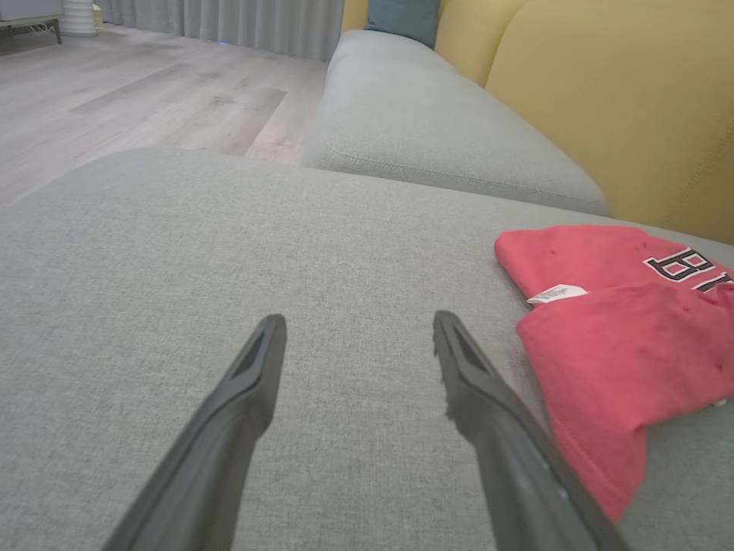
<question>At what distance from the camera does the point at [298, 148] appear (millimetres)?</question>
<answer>1495 mm, roughly.</answer>
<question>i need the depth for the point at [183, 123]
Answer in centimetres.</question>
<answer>I'd estimate 150.4 cm.</answer>
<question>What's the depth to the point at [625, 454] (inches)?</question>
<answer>Roughly 6.1 in.</answer>
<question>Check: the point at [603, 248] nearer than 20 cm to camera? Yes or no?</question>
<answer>No</answer>
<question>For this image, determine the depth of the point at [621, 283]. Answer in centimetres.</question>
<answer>Depth: 27.9 cm.</answer>
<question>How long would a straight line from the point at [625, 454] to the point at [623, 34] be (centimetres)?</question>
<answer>My estimate is 95.8 cm.</answer>
